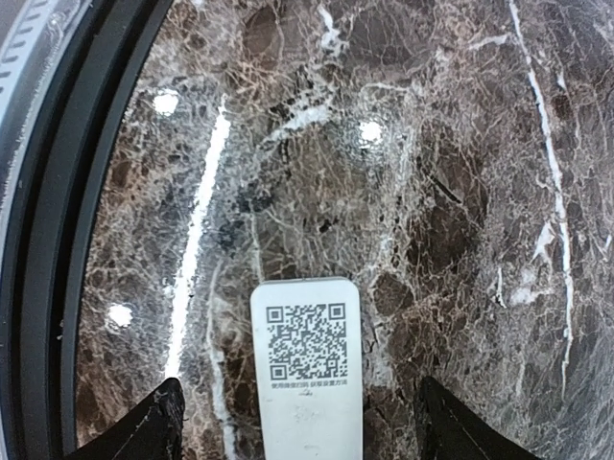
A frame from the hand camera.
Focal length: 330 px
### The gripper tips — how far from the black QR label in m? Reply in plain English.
Right now, the black QR label is 0.02 m from the gripper tips.

